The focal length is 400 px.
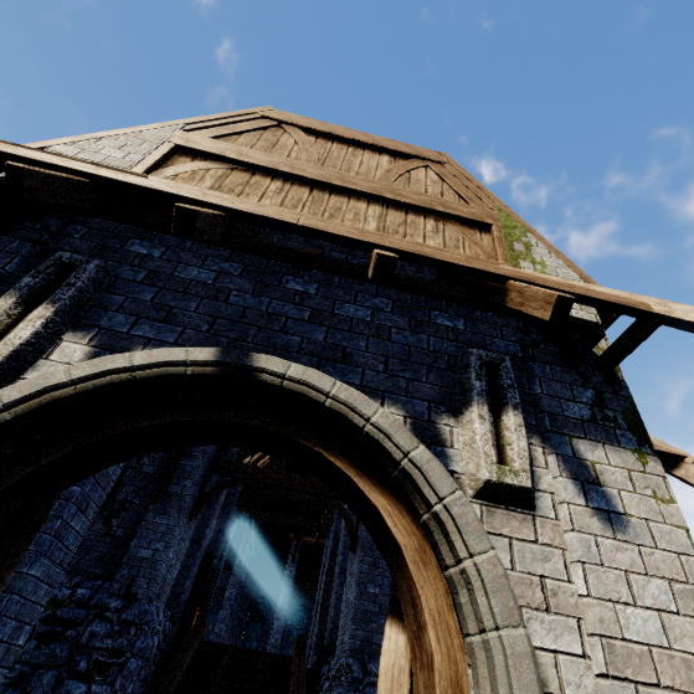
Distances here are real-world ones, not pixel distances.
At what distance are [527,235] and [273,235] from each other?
130 inches

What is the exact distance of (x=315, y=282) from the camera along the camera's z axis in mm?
3860

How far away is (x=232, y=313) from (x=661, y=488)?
11.9 ft

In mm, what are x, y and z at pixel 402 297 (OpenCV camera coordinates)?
(567, -509, 3944)

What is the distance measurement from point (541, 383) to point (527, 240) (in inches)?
95.8

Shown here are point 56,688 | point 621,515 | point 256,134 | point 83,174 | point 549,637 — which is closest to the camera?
point 549,637

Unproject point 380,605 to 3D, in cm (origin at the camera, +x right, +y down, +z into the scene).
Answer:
(80, 596, 944)

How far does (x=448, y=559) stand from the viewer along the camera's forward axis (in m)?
2.35

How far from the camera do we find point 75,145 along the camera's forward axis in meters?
4.59

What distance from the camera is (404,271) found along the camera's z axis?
423 centimetres

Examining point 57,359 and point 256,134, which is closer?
point 57,359

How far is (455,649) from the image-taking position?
7.22ft

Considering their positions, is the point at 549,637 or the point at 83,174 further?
the point at 83,174

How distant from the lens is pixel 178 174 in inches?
188

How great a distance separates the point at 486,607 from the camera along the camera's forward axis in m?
2.10

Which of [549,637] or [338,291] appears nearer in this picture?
[549,637]

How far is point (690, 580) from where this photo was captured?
100 inches

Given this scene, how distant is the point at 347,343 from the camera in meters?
3.42

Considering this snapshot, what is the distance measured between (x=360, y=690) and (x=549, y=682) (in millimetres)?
7963

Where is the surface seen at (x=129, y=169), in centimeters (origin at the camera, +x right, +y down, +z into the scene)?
(-243, -201, 448)

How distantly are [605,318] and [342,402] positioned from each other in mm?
3630

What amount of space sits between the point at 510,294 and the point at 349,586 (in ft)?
32.9

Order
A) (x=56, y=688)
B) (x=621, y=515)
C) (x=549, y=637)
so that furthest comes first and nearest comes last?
(x=56, y=688) > (x=621, y=515) > (x=549, y=637)
